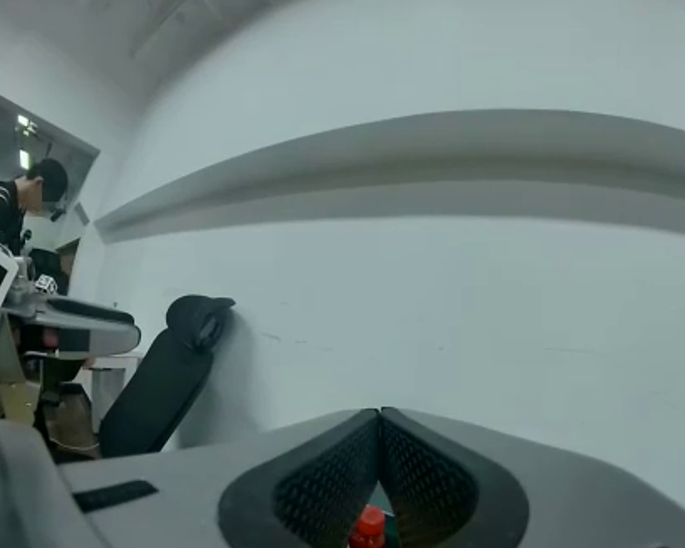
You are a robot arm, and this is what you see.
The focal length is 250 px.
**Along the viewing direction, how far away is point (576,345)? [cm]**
35.6 cm

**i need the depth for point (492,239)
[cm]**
49.0 cm

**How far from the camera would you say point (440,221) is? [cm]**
55.7 cm

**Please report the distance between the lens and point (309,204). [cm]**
76.0 cm

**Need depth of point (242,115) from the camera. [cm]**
79.4 cm

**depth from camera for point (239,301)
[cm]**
79.7 cm

